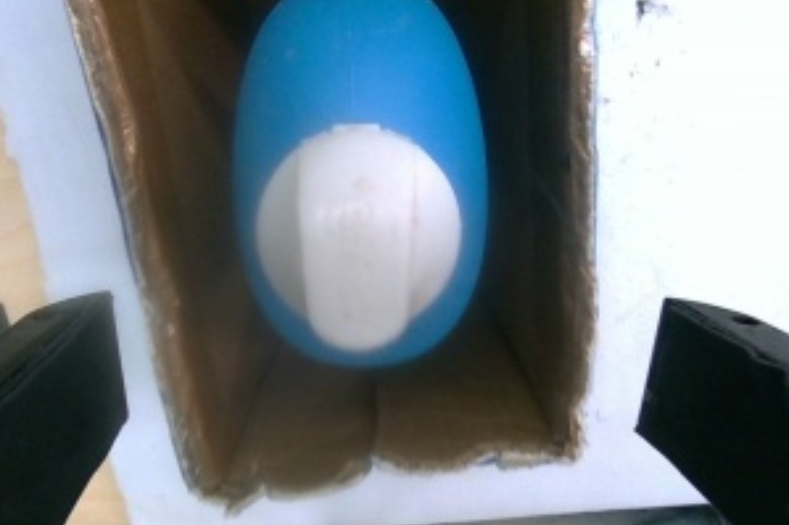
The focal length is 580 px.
1. What's the actual width across the white cap, in millimeters?
31 millimeters
2. Find the distance between the white cap and the camera. (Unit: millimeters)
85 millimeters
3. In terms of distance to the camera, which is greater: the box or the blue bottle?
the box
